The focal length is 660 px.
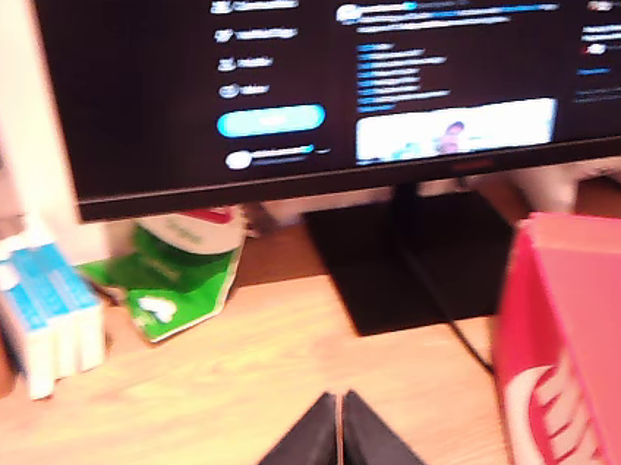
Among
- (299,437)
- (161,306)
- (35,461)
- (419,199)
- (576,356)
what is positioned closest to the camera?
(299,437)

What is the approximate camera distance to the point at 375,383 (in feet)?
1.502

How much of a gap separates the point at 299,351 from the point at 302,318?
0.131 feet

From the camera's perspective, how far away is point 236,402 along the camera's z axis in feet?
1.454

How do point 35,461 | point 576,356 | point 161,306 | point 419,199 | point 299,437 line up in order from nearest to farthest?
point 299,437, point 576,356, point 35,461, point 161,306, point 419,199

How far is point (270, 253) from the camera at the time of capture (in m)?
0.597

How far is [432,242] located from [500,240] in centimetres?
6.2

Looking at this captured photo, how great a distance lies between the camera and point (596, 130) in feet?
1.642

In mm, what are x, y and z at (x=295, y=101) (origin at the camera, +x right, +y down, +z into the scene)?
(-10, -84, 431)

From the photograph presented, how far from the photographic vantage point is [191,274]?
54.0cm

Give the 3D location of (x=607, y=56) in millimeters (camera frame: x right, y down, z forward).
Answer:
(209, -124, 474)

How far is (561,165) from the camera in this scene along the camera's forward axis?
2.108 ft

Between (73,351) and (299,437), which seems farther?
(73,351)

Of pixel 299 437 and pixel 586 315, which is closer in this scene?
pixel 299 437

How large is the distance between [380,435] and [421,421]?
33.8cm

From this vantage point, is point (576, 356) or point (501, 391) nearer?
point (576, 356)

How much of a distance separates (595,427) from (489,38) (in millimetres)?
269

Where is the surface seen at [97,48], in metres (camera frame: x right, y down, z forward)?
(-0.121, -0.104, 0.387)

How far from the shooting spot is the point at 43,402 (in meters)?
0.445

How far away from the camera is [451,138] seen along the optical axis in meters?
0.472

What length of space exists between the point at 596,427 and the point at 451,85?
0.836ft

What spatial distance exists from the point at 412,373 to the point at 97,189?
24.7 cm

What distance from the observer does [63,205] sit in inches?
21.31
